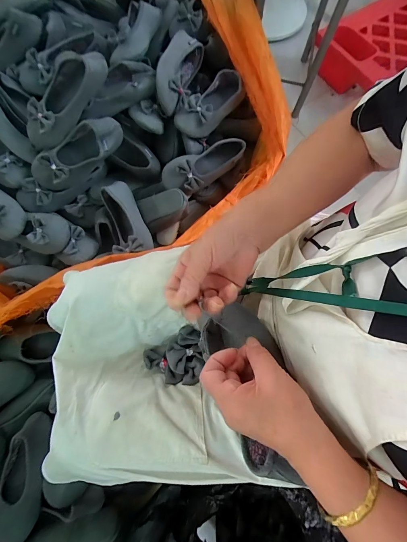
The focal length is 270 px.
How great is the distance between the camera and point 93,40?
0.730 meters

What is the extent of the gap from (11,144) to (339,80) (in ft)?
3.834

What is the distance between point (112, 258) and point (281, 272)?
37.2 cm

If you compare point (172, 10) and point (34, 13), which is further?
point (172, 10)

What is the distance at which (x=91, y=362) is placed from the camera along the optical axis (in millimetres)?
420

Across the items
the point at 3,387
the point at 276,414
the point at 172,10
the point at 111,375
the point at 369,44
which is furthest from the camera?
the point at 369,44

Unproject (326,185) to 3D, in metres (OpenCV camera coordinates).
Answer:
(0.156, -0.108, 0.343)

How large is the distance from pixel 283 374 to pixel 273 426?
0.045 metres

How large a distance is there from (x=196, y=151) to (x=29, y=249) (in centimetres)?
52.8

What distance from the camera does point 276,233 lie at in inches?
12.75

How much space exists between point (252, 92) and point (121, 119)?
36.2 cm

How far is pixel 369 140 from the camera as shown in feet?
0.968

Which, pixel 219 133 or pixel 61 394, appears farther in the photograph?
pixel 219 133

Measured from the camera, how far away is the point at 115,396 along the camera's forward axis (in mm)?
366

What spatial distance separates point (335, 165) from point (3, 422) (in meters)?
0.823

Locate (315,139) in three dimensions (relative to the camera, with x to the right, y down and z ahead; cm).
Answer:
(13.2, -15.5, 31.9)

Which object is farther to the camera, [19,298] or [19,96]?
[19,96]

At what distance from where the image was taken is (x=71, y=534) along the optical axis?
0.560 m

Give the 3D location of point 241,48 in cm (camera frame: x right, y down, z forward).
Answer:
(10.3, -59.3, 72.3)

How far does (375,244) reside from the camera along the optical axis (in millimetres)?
193

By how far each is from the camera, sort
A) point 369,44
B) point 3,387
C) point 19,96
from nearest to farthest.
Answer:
1. point 3,387
2. point 19,96
3. point 369,44

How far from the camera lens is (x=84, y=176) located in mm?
727

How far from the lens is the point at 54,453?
355 mm
